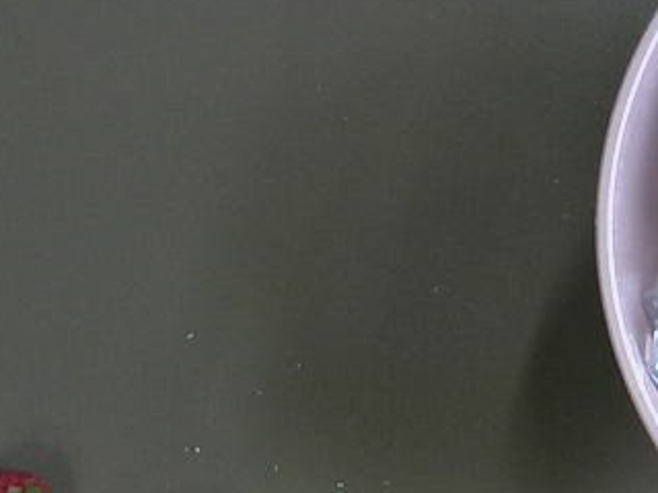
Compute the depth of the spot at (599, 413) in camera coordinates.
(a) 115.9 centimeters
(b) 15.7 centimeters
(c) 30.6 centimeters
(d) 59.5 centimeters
(c)
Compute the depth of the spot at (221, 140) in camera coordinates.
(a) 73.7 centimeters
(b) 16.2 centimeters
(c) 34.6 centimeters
(c)
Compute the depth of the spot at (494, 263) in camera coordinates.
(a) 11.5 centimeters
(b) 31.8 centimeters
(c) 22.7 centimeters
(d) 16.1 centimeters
(b)
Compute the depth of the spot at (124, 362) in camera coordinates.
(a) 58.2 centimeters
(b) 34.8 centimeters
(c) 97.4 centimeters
(b)
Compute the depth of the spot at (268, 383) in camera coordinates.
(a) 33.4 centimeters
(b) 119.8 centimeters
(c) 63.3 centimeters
(a)
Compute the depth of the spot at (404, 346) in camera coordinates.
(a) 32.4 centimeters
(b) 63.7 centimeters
(a)
